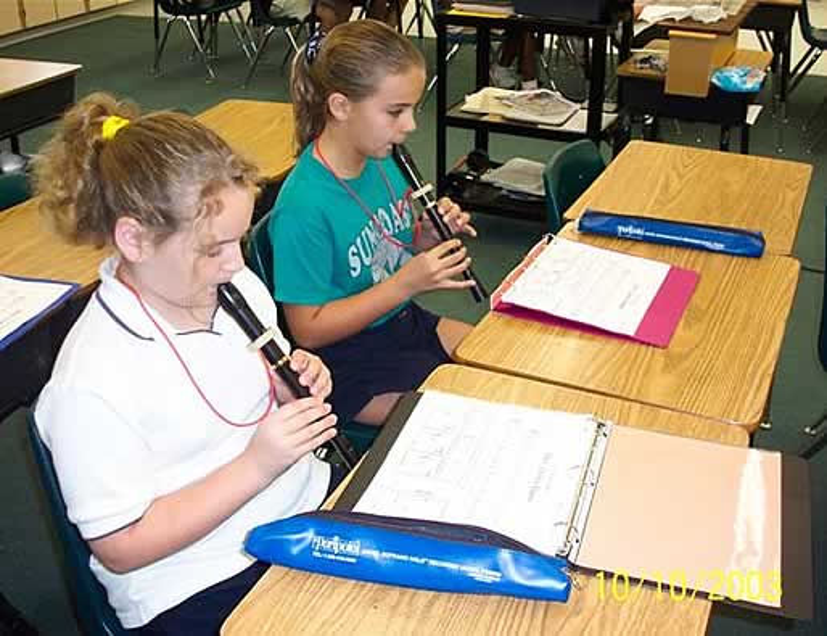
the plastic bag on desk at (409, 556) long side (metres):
0.32
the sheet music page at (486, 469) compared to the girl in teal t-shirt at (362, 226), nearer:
sheet music page
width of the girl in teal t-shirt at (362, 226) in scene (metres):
0.29
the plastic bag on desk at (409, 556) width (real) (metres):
0.07
